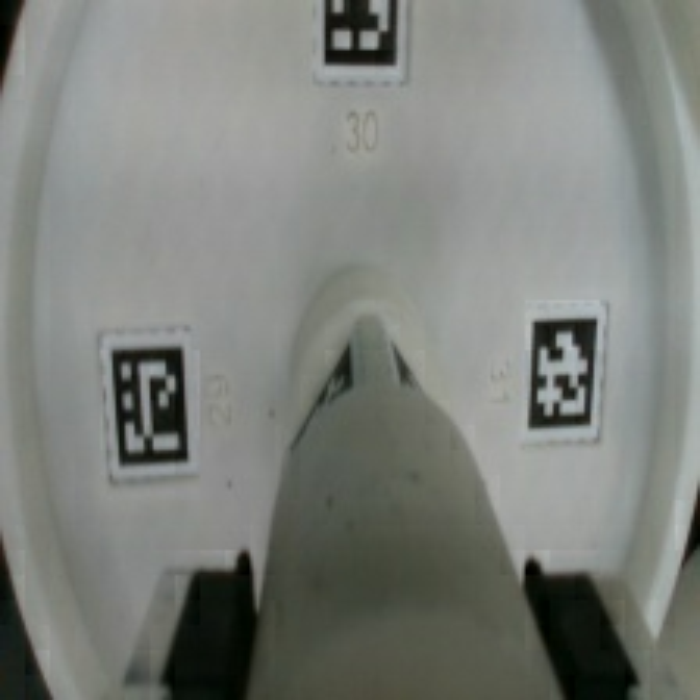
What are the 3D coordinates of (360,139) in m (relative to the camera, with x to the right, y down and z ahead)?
(0.002, -0.032, 0.138)

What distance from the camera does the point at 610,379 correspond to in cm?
15.5

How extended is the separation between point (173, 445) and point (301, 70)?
0.072m

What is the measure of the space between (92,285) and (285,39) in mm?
66

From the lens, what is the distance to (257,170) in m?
0.137

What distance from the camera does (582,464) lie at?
0.518 feet

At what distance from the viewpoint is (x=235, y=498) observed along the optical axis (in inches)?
5.91

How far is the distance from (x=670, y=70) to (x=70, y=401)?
17.3cm

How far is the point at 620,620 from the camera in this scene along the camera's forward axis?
75 millimetres

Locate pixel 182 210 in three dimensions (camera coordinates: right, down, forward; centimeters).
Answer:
(-4.8, -2.1, 13.7)

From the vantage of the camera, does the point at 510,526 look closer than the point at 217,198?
No

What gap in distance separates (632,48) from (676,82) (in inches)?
0.49

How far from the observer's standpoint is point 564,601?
0.078 m

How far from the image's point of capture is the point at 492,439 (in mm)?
154

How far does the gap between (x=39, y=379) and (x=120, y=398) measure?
0.072ft

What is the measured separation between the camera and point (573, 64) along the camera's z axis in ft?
0.457

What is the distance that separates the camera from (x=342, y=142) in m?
0.138

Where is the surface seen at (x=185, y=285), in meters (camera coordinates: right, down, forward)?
(-0.048, -0.009, 0.140)

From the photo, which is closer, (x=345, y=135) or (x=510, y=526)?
(x=345, y=135)

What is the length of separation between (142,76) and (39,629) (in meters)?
0.090
